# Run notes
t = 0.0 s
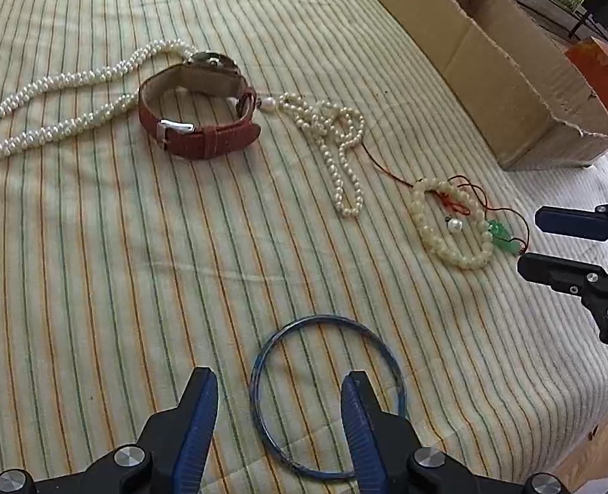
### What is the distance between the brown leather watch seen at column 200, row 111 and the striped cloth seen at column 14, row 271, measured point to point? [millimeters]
About 125 millimeters

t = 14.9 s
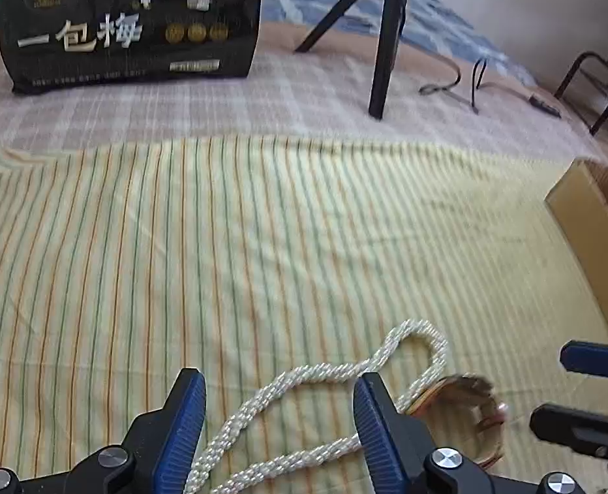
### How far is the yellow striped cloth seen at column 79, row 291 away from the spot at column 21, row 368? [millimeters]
About 53 millimeters

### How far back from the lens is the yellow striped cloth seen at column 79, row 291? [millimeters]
About 188 millimeters

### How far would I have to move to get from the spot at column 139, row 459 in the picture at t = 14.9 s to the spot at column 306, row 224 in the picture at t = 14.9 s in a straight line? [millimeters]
About 200 millimeters

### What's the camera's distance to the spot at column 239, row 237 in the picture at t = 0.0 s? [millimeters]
About 177 millimeters

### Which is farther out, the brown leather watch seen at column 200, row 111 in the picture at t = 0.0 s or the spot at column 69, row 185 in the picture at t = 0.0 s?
The brown leather watch seen at column 200, row 111 in the picture at t = 0.0 s

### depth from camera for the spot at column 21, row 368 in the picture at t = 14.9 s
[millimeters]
About 154 millimeters

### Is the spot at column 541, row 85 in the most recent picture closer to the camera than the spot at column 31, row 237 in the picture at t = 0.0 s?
No

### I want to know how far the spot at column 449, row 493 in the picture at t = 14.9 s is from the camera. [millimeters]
About 65 millimeters

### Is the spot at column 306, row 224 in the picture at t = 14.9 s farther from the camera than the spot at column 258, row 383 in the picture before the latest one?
Yes

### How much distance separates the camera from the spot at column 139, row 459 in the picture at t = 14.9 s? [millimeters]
About 71 millimeters

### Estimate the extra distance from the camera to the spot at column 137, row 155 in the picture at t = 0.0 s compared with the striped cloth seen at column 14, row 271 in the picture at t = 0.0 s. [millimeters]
About 44 millimeters

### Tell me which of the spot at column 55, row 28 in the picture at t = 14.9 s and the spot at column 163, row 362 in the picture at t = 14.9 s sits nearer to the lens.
The spot at column 163, row 362 in the picture at t = 14.9 s

